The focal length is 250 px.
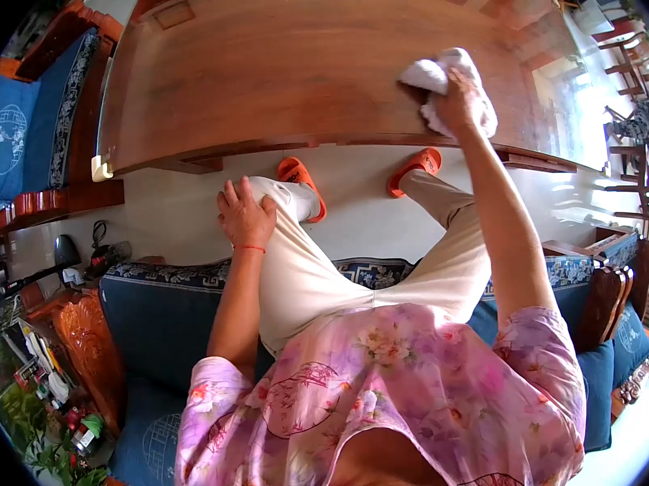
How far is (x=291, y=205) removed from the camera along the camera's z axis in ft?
1.73

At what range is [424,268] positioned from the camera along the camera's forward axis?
1.621 ft

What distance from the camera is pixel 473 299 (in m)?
0.47

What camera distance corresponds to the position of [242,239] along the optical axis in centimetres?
40.3

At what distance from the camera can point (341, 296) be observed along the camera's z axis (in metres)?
0.46

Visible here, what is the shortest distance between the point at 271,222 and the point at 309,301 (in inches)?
6.16

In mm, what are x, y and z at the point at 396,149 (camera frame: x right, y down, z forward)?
(269, -353, 865)

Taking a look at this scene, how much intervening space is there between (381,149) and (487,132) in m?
0.55

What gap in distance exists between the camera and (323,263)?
484 mm

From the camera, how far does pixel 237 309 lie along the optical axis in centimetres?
36.2

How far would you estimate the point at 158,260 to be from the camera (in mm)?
944

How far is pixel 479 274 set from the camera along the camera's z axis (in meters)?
0.46

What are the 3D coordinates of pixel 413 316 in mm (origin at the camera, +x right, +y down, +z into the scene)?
(117, 98, 305)

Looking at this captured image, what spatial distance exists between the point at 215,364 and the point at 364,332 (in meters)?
0.19

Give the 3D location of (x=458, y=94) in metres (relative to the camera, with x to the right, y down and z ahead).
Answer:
(0.213, -0.240, 0.306)
